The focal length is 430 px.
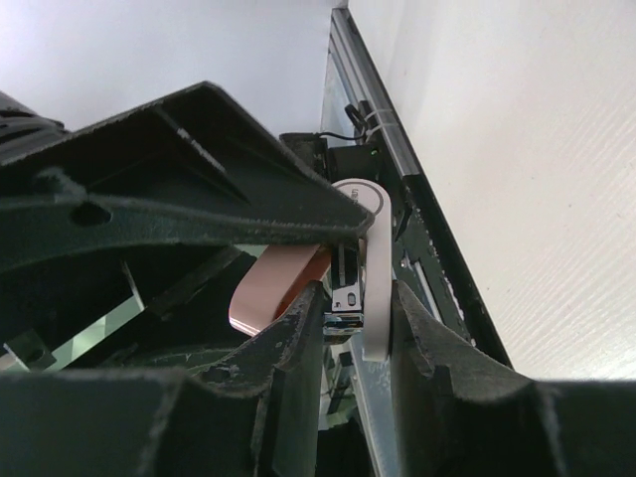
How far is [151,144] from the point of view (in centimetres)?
14.7

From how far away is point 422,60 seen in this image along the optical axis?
1.338 feet

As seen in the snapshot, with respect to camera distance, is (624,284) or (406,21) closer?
(624,284)

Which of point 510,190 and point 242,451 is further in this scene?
point 510,190

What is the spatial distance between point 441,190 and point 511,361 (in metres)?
0.169

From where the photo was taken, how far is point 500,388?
0.060 meters

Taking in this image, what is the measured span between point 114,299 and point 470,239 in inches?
11.09

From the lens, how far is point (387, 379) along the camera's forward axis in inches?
25.44

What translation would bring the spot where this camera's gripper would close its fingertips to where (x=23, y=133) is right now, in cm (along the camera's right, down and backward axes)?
(-12.3, -5.6, -2.1)

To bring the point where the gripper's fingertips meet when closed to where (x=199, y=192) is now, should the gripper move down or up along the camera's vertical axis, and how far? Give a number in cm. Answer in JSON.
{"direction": "up", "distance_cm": 3.2}

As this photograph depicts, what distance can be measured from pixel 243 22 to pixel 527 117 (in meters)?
0.541

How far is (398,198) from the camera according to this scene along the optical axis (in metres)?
0.491

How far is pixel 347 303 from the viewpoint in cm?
13.4

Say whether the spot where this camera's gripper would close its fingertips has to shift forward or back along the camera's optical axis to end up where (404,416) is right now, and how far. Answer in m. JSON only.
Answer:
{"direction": "back", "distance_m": 0.053}

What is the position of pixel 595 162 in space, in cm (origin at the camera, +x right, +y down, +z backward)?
(15.3, -4.2, -21.9)

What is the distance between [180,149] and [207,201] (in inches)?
1.01

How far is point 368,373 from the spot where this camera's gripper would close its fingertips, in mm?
655

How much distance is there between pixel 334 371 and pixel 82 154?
3.097 feet

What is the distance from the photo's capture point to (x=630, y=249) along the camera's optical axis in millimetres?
204

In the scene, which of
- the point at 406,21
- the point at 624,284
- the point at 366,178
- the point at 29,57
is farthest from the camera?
the point at 29,57

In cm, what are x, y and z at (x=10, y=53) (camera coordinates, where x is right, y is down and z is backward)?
(-43.7, -26.5, -65.6)

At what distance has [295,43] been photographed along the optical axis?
0.719 m

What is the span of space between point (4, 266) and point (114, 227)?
0.094 feet

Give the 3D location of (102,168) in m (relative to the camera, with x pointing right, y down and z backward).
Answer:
(-0.066, -0.022, -0.138)

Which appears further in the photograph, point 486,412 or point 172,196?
point 172,196

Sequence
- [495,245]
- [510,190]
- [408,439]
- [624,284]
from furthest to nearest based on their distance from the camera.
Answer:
[495,245], [510,190], [624,284], [408,439]

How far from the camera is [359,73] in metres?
0.591
